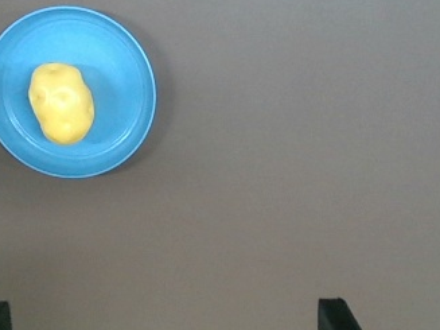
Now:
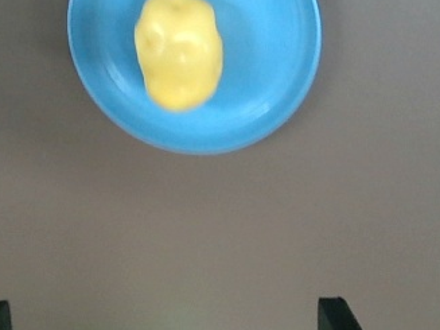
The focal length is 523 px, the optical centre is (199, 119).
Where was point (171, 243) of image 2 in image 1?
[89, 263]
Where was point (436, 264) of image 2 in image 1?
[287, 231]
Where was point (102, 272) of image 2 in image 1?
[39, 305]
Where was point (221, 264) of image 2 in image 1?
[131, 272]
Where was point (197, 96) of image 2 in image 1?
[79, 130]
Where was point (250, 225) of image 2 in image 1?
[145, 232]
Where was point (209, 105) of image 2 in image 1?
[93, 141]
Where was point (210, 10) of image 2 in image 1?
[77, 71]
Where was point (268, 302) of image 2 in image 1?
[175, 297]
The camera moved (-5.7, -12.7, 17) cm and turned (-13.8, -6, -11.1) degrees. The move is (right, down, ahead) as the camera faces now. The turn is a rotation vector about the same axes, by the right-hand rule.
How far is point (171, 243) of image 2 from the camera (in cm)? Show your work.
Match in image 1: (89, 263)
Lens distortion: small
With the camera's turn undone = (89, 263) rotated by (13.8, 6, 11.1) degrees = (135, 116)
Disparity in y = 116 - 243 = -127 px
Pixels from centre = 116 - 119 = -3 px
Depth = (focal length * move down - pixels from centre * move ahead) / disparity = (523 * (-12.7) - (-3) * 17) / (-127) = (-6642.1 - (-51)) / (-127) = -6591.1 / (-127) = 51.9 cm
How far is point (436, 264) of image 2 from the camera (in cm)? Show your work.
Match in image 1: (287, 231)
Lens distortion: small
With the camera's turn undone = (287, 231) rotated by (13.8, 6, 11.1) degrees = (330, 125)
Disparity in y = 125 - 264 = -139 px
Pixels from centre = 125 - 119 = 6 px
Depth = (focal length * move down - pixels from centre * move ahead) / disparity = (523 * (-12.7) - 6 * 17) / (-139) = (-6642.1 - 102) / (-139) = -6744.1 / (-139) = 48.5 cm
